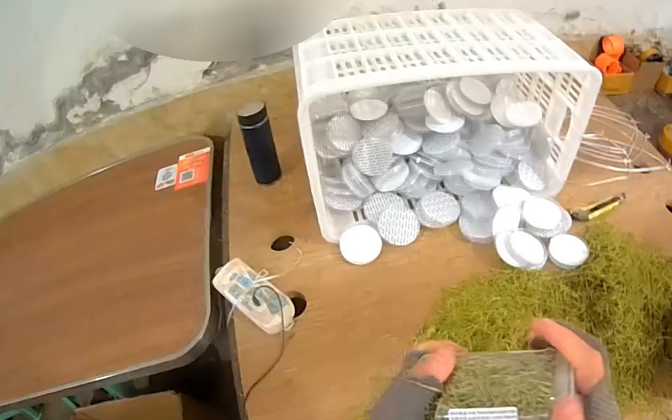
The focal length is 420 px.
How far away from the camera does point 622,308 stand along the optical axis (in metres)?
0.601

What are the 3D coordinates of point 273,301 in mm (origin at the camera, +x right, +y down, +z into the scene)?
(-117, 159, 751)

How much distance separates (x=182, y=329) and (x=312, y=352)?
28.8cm

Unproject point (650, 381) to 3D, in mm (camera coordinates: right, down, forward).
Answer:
(554, 305, 555)

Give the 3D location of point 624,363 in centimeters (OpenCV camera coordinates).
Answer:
(49.5, 26.5, 57.3)

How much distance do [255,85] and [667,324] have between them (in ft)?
3.945

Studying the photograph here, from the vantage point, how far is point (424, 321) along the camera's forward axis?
2.362 feet

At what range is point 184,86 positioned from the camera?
115.9 centimetres

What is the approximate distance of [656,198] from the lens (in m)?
0.848

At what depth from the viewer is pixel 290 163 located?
1088mm

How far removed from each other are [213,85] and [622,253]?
1157mm

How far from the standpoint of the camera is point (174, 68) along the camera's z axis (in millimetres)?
1099

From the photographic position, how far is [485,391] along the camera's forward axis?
0.847 ft

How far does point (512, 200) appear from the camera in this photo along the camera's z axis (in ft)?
2.717

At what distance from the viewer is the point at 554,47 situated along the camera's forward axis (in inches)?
28.04

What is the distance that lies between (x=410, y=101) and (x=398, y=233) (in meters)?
0.296
